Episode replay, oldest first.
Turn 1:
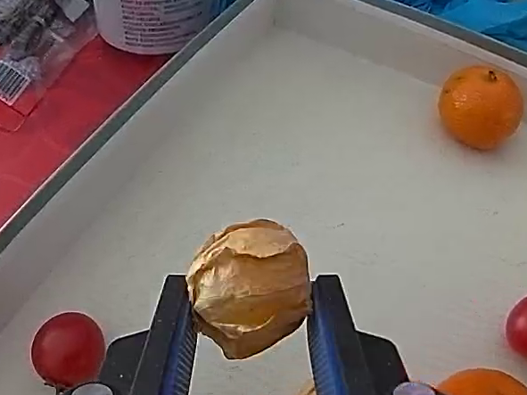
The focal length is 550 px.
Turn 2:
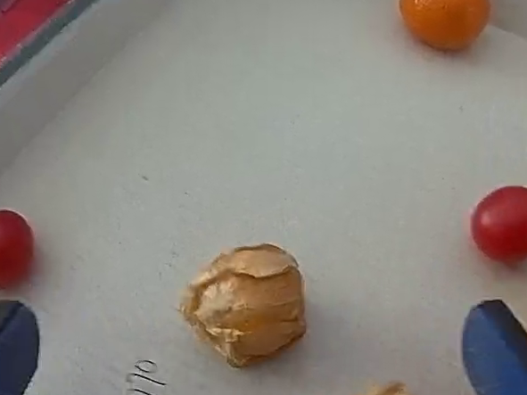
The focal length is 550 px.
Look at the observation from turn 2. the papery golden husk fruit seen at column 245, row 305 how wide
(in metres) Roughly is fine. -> 0.03 metres
